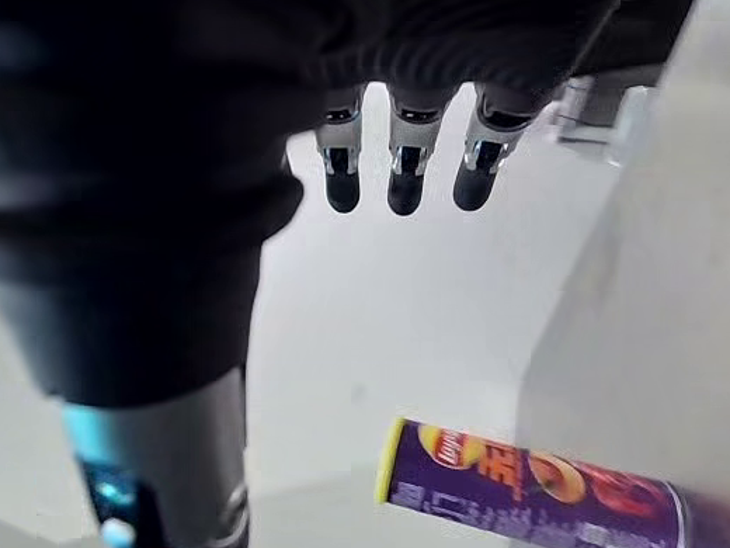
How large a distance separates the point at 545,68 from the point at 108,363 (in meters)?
0.092

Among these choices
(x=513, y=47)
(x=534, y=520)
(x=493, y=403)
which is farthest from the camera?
(x=493, y=403)

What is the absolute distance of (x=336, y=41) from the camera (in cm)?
6.1

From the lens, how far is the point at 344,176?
0.198 meters

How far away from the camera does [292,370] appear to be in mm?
825

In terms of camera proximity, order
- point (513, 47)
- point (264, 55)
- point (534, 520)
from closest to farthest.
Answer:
point (264, 55), point (513, 47), point (534, 520)

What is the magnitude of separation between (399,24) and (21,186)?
2.32 inches

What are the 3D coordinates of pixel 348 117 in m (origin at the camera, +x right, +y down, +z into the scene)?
(-0.006, -0.059, 0.162)

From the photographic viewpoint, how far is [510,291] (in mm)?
854

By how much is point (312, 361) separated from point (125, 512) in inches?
30.13

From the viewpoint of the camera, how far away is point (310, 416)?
778mm

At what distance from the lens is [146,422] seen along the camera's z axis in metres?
0.069

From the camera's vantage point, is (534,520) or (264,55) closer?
(264,55)

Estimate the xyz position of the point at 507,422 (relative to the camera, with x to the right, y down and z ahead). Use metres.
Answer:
(0.244, 0.255, 0.743)

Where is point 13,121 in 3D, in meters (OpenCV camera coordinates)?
(-0.039, -0.017, 0.046)

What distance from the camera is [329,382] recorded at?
805mm

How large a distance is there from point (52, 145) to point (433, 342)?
806 mm

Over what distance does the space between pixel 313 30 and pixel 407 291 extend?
830 millimetres

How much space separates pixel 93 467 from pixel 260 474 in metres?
0.754

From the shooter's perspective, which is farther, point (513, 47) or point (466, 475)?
point (466, 475)

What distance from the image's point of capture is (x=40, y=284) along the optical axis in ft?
0.180

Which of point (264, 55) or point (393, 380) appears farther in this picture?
point (393, 380)

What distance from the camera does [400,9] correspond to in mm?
66
